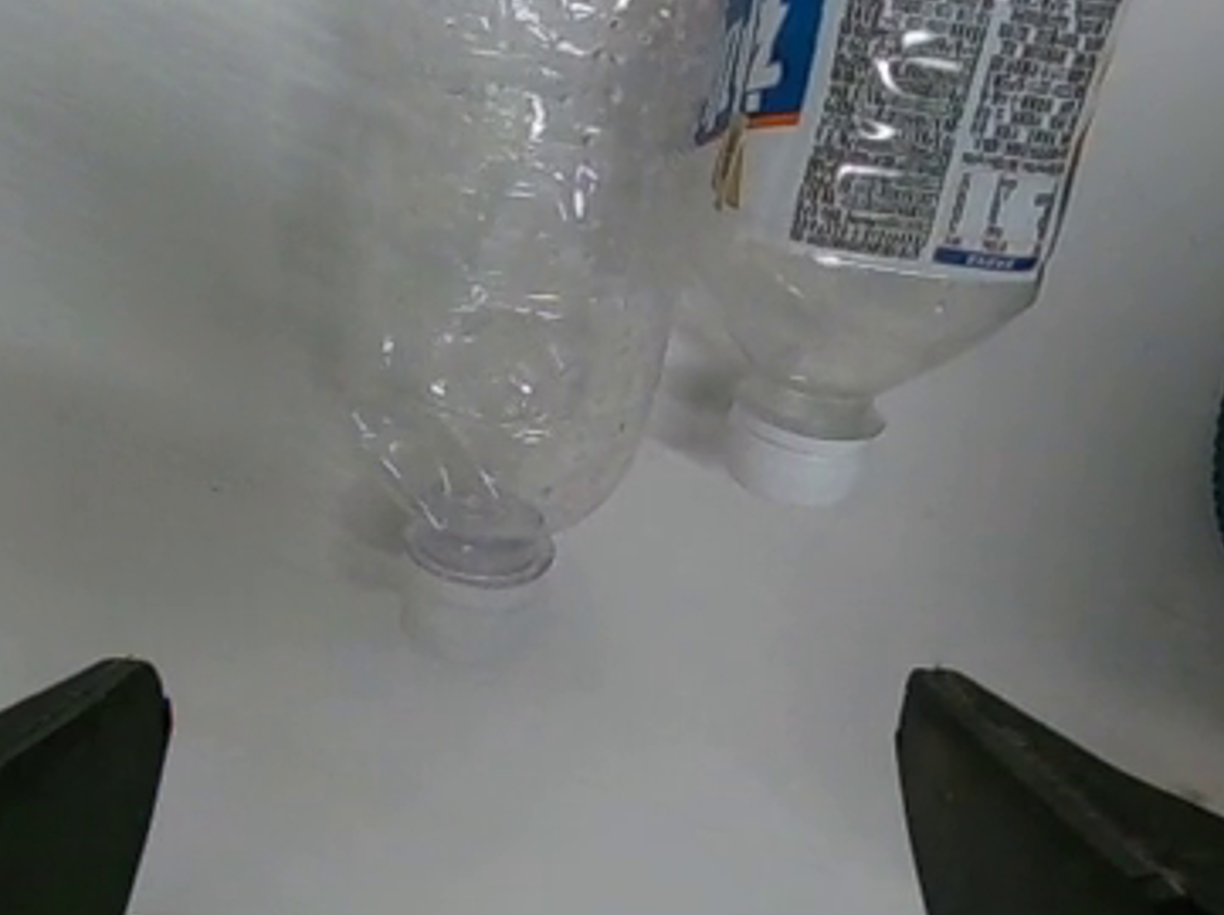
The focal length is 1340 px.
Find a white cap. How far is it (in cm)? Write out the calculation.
Location: (805, 472)
Edges: (729, 446), (858, 478)
Size in pixels = √((858 − 729)² + (478 − 446)²) = 133 px
Real size ≈ 2.7 cm
Distance = focal length × real size ÷ size in pixels = 1340 × 2.7 ÷ 133 = 27.2 cm
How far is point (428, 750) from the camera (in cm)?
35.2
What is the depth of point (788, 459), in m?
0.270
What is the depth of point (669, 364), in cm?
30.6
